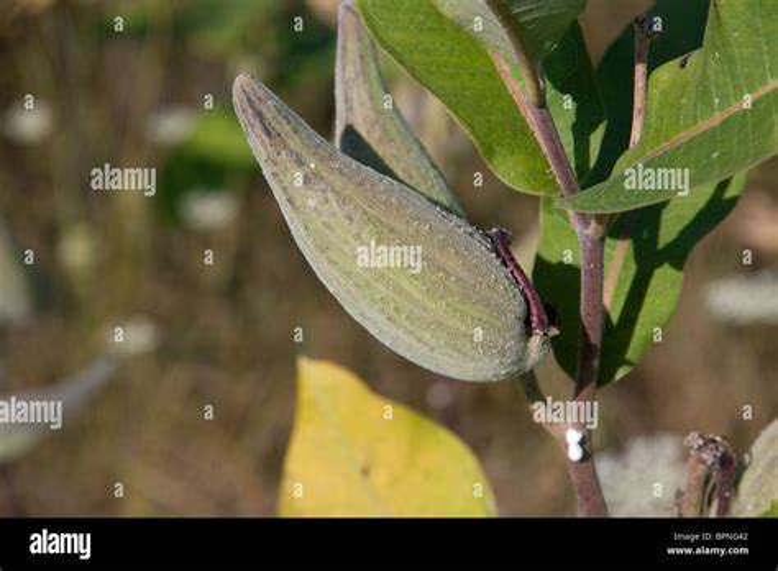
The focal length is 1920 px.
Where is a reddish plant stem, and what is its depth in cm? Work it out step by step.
Position in the image: (590, 281)
Edges: (501, 20), (604, 512)
Span in pixels = sqrt((604 - 501)^2 + (512 - 20)^2) = 503 px
Real span ≈ 11.6 cm
Distance = focal length * real span / span in pixels = 1920 * 11.6 / 503 = 44.3 cm
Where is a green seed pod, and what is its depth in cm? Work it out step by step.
Position in the image: (391, 250)
Edges: (233, 102), (522, 371)
Span in pixels = sqrt((522 - 233)^2 + (371 - 102)^2) = 395 px
Real span ≈ 8.8 cm
Distance = focal length * real span / span in pixels = 1920 * 8.8 / 395 = 42.8 cm
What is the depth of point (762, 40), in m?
0.416
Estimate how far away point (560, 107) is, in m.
0.470
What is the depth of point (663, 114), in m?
0.426
